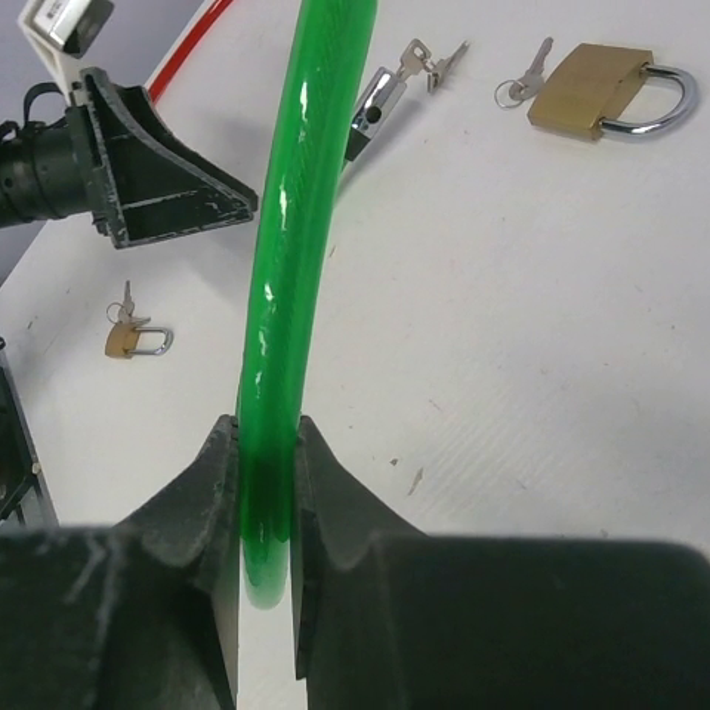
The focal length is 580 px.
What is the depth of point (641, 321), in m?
0.251
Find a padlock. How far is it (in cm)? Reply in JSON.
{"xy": [583, 99], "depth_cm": 29.2}
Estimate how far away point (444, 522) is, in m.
0.273
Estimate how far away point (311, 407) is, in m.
0.349
